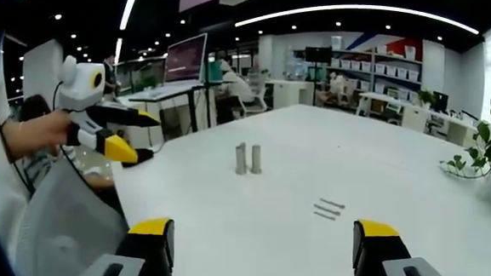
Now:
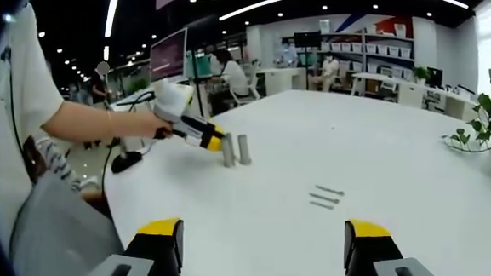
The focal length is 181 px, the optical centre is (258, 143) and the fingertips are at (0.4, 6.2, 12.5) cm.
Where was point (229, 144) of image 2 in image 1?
[242, 153]
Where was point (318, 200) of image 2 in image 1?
[322, 211]
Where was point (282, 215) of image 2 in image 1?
[289, 222]
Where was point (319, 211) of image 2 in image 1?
[322, 221]
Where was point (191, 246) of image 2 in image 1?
[195, 245]
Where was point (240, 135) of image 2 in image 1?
[254, 146]
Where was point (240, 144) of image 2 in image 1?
[253, 154]
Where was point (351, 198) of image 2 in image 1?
[352, 211]
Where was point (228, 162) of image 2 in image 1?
[240, 169]
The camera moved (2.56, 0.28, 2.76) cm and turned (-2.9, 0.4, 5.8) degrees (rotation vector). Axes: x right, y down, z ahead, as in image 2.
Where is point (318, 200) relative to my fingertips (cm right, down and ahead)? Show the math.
Same point in image 1: (322, 211)
Lens distortion: small
Without the rotation = (322, 211) rotated by (2.9, -0.4, -5.8) degrees = (325, 194)
Parallax in x = 325 - 318 = 7 px, too small to triangulate
Depth: about 26.8 cm
Right of the camera: about 9.6 cm
Down from the camera: about 9.1 cm
Offset = (right, down, depth) - fingertips = (9.6, 9.1, 26.8) - (0.4, 6.2, 12.5) = (9.2, 2.9, 14.3) cm
Between the fingers? no
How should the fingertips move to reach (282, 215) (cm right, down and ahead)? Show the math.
Same point in image 1: (289, 222)
Lens distortion: too large to triangulate
Depth: about 25.0 cm
Right of the camera: about 3.6 cm
Down from the camera: about 10.6 cm
Offset = (right, down, depth) - fingertips = (3.6, 10.6, 25.0) - (0.4, 6.2, 12.5) = (3.2, 4.4, 12.5) cm
Between the fingers? no
